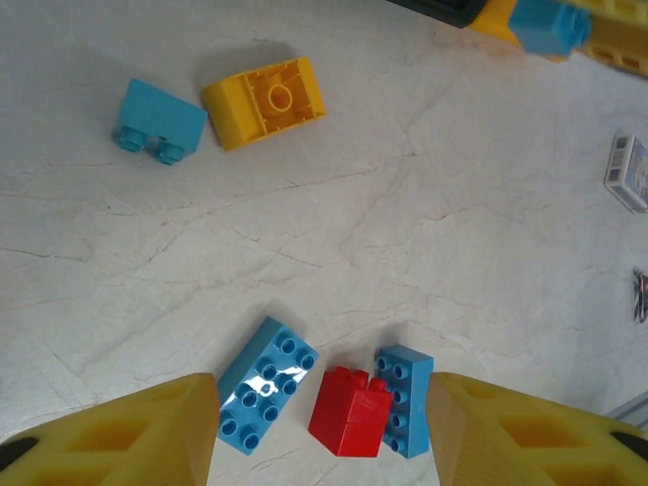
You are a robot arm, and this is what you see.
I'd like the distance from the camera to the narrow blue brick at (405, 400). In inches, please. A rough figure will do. ~10 inches
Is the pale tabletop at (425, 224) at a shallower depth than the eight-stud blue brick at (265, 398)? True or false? false
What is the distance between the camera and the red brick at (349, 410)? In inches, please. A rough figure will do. ~9 inches
